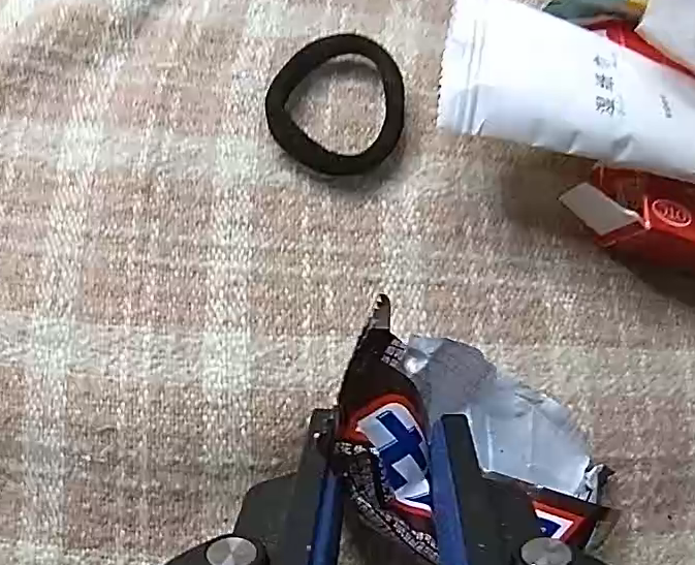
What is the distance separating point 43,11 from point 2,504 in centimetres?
12.8

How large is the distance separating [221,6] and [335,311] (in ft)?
0.303

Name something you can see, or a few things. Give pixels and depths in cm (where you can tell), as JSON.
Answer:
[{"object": "black hair tie", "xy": [336, 105]}, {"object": "white tube", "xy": [640, 116], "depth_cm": 13.0}, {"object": "dark candy bar wrapper", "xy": [418, 436], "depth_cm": 11.5}]

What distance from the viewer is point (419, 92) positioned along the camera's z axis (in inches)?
6.48

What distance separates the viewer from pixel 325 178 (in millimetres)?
150

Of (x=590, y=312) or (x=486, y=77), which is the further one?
(x=590, y=312)

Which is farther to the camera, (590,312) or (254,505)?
(590,312)

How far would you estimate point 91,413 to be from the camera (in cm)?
12.1

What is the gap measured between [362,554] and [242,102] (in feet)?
0.356

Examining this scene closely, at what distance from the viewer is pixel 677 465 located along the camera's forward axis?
0.460 ft

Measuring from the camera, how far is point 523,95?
12.9 cm

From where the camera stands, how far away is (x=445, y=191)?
15.4cm

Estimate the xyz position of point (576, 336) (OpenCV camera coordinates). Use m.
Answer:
(0.055, 0.013, 0.147)

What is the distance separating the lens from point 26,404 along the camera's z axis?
119 millimetres

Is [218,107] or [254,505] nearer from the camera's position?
[254,505]

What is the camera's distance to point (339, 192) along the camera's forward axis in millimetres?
149

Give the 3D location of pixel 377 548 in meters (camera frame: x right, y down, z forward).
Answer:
(0.006, 0.055, 0.123)

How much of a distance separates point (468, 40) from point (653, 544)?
12.7 centimetres
